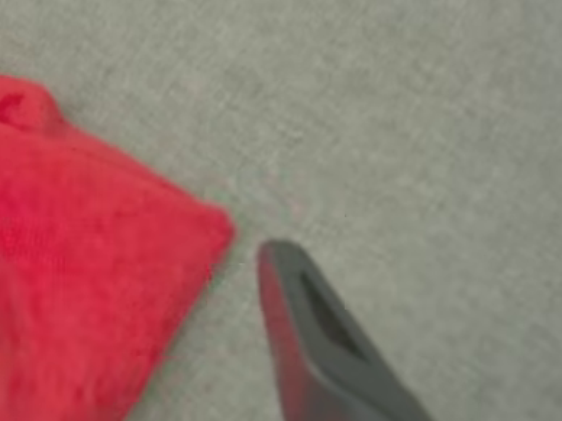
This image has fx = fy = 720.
The depth of the spot at pixel (475, 42) is 23.9 cm.
The spot at pixel (513, 18) appears at a camera distance of 24.4 cm.
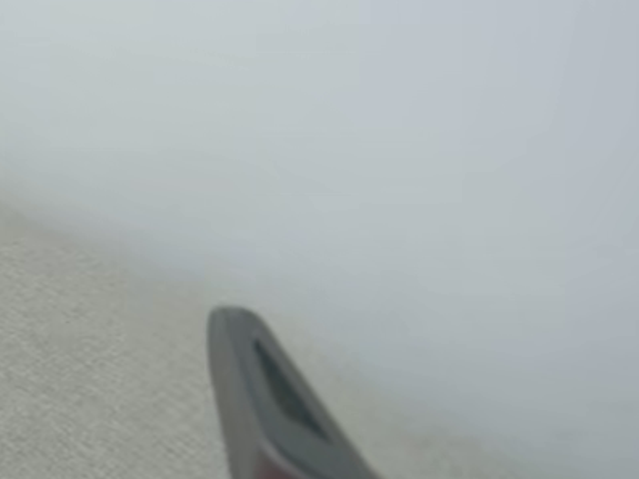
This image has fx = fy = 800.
The depth of the spot at pixel (578, 280) is 55.5 cm.
The spot at pixel (90, 40) appears at a camera distance of 61.5 cm.
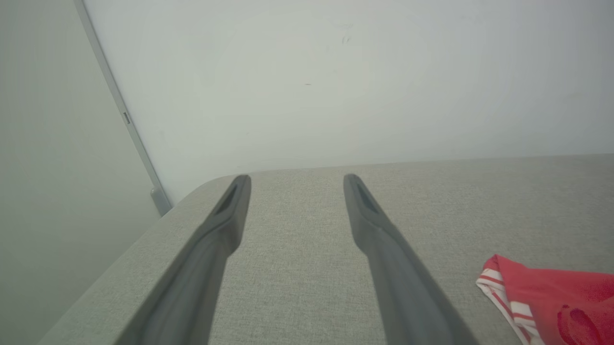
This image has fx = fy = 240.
The depth of the spot at pixel (104, 21) is 63.2 cm.
The spot at pixel (186, 163) appears at a camera distance of 82.6 cm.
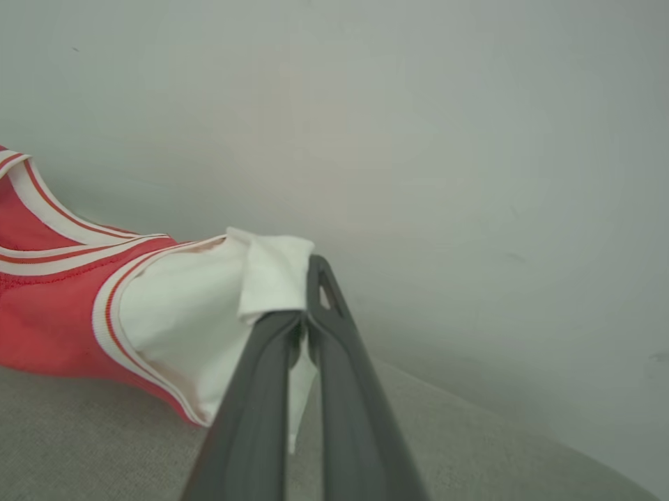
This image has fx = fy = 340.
The depth of the spot at pixel (428, 169) is 37.1 cm.
The spot at pixel (203, 199) appears at a camera distance of 48.8 cm.
